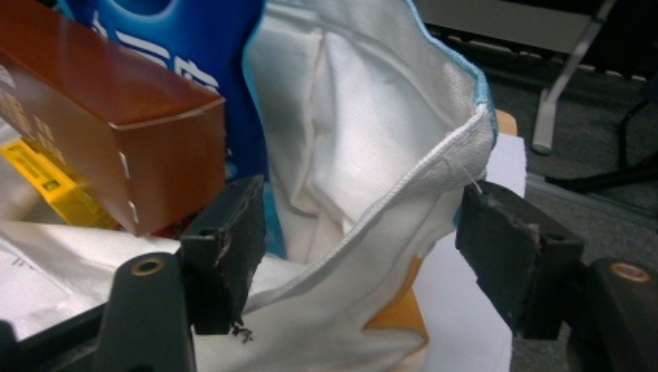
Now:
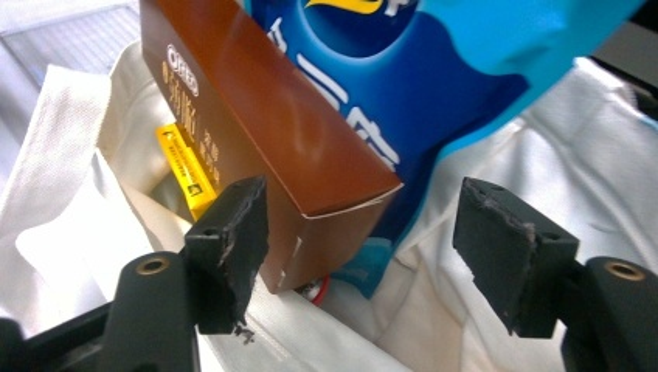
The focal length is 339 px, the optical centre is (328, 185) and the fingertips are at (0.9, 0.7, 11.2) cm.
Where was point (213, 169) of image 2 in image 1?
[56, 152]
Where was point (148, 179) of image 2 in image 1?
[11, 207]
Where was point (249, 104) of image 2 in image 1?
[65, 73]
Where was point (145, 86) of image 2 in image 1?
out of view
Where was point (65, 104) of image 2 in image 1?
out of view
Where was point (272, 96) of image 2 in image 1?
[91, 65]
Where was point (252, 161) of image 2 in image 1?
[75, 116]
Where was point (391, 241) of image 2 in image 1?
[269, 182]
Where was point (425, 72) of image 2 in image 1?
out of view
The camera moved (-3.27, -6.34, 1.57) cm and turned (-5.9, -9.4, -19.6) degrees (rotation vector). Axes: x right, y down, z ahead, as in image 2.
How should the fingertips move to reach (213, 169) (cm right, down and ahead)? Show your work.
Same point in image 1: (56, 152)
Lens distortion: small
With the camera's turn undone = (56, 152) rotated by (5.9, 9.4, 19.6) degrees = (160, 48)
Parallax in y = 48 - 169 = -121 px
Pixels from centre = 48 - 185 = -137 px
Depth = (focal length * move down - pixels from centre * move ahead) / parallax = (339 * (-6.34) - (-137) * 1.57) / (-121) = (-2149.26 - (-215.09)) / (-121) = -1934.17 / (-121) = 16.0 cm
Right of the camera = (x - centre x) * depth / focal length = (213 - 328) * 16.0 / 339 = -5.4 cm
Down from the camera = (y - centre y) * depth / focal length = (169 - 185) * 16.0 / 339 = -0.8 cm
Offset = (right, down, depth) - fingertips = (-5.4, -0.8, 16.0) - (0.9, 0.7, 11.2) = (-6.3, -1.5, 4.8) cm
If I closed now, would that point be between the fingertips? no
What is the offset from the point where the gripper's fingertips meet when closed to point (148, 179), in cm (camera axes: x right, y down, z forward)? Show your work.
Same point in image 1: (11, 207)
Lens distortion: small
With the camera's turn undone = (11, 207) rotated by (5.9, 9.4, 19.6) degrees = (113, 85)
Parallax in y = 85 - 179 = -94 px
Pixels from centre = 85 - 185 = -100 px
Depth = (focal length * move down - pixels from centre * move ahead) / parallax = (339 * (-6.34) - (-100) * 1.57) / (-94) = (-2149.26 - (-157)) / (-94) = -1992.26 / (-94) = 21.2 cm
Right of the camera = (x - centre x) * depth / focal length = (148 - 328) * 21.2 / 339 = -11.3 cm
Down from the camera = (y - centre y) * depth / focal length = (179 - 185) * 21.2 / 339 = -0.4 cm
Offset = (right, down, depth) - fingertips = (-11.3, -0.4, 21.2) - (0.9, 0.7, 11.2) = (-12.2, -1.1, 10.0) cm
If I closed now, would that point be between the fingertips? no
